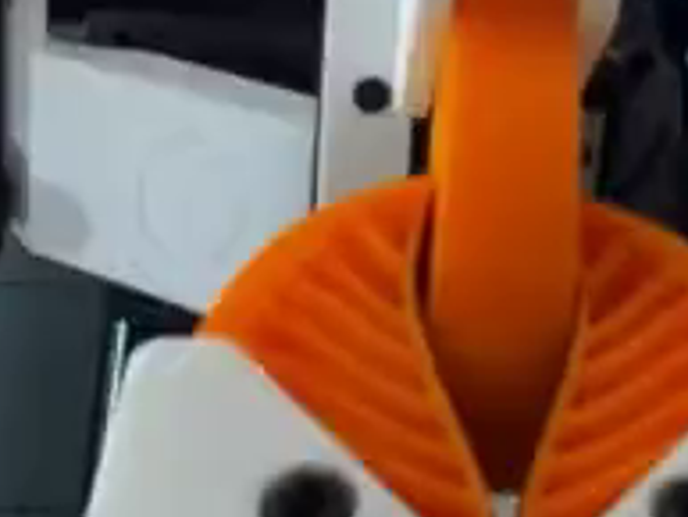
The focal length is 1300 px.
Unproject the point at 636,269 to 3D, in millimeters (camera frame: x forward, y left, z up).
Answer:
(147, -33, -1)

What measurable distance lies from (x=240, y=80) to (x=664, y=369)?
0.20m

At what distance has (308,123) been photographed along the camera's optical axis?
0.30m

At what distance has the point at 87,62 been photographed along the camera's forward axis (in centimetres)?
32.4

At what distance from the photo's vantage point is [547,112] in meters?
0.15

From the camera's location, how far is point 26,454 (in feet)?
11.46

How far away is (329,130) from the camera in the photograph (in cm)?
28.4

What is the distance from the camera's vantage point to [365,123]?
0.28 m

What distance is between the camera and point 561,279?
0.14 m

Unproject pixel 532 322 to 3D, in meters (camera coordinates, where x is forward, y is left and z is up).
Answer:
(0.142, -0.021, -0.007)

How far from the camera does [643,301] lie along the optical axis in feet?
0.47

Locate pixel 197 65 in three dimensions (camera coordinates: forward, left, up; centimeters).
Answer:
(32.5, 3.6, 4.8)

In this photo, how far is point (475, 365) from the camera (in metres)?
0.14

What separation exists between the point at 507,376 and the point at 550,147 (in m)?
0.03
